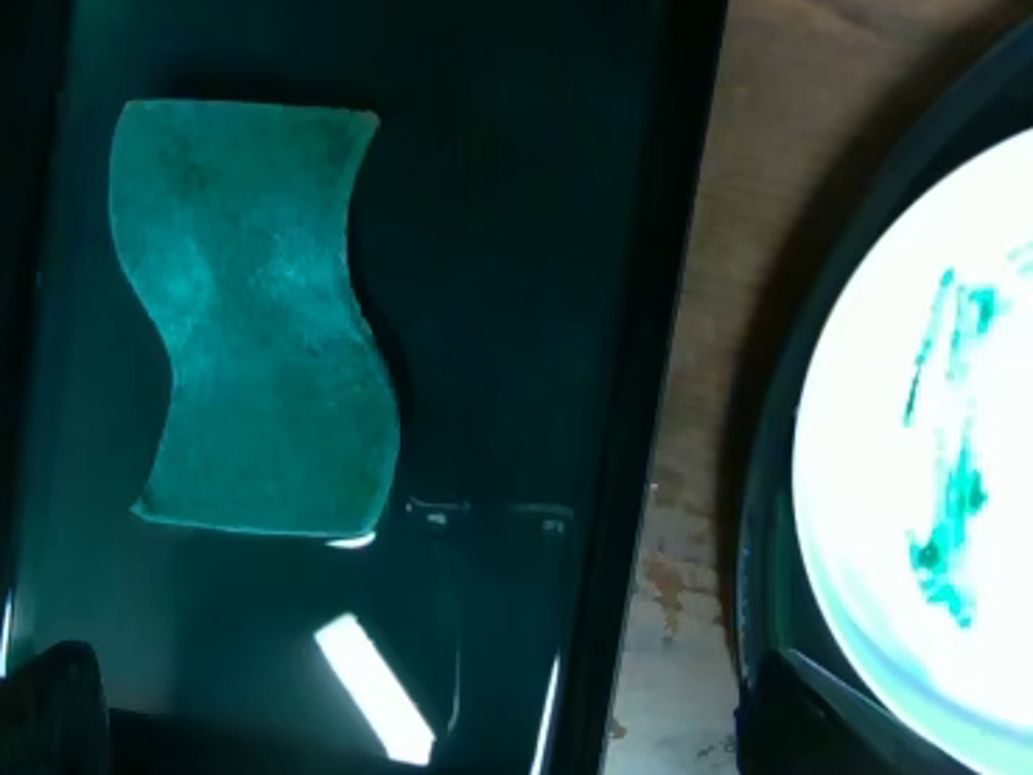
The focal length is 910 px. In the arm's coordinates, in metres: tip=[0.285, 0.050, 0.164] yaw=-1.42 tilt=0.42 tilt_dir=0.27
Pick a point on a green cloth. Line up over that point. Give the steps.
Green cloth: at (256, 320)
Spot straight below the gripper: (451, 464)
Offset right in the picture: about -0.052 m
Offset up in the picture: about 0.041 m
Picture right, in the arm's axes = (cos(yaw), sin(yaw)) = (cos(-1.42), sin(-1.42)) = (0.150, -0.989)
Picture up, in the arm's axes = (-sin(yaw), cos(yaw)) = (0.989, 0.150)
Move = offset right * picture right + offset up * picture up = -0.052 * (0.150, -0.989) + 0.041 * (0.989, 0.150) = (0.033, 0.058) m
New position = tip + move = (0.285, 0.050) + (0.033, 0.058) = (0.318, 0.108) m
Distance to move = sqrt(0.033^2 + 0.058^2) = 0.067 m
Lined up before moving (within 0.02 m)? 0.067 >= 0.02, so no
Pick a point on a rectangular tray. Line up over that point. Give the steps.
Rectangular tray: at (642, 289)
Spot straight below the gripper: (451, 464)
Offset right in the picture: about 0.054 m
Offset up in the picture: about 0.053 m
Picture right, in the arm's axes = (cos(yaw), sin(yaw)) = (cos(-1.42), sin(-1.42)) = (0.150, -0.989)
Picture up, in the arm's axes = (-sin(yaw), cos(yaw)) = (0.989, 0.150)
Move = offset right * picture right + offset up * picture up = 0.054 * (0.150, -0.989) + 0.053 * (0.989, 0.150) = (0.061, -0.045) m
New position = tip + move = (0.285, 0.050) + (0.061, -0.045) = (0.346, 0.005) m
Distance to move = sqrt(0.061^2 + (-0.045)^2) = 0.076 m
Lined up before moving (within 0.02 m)? 0.076 >= 0.02, so no
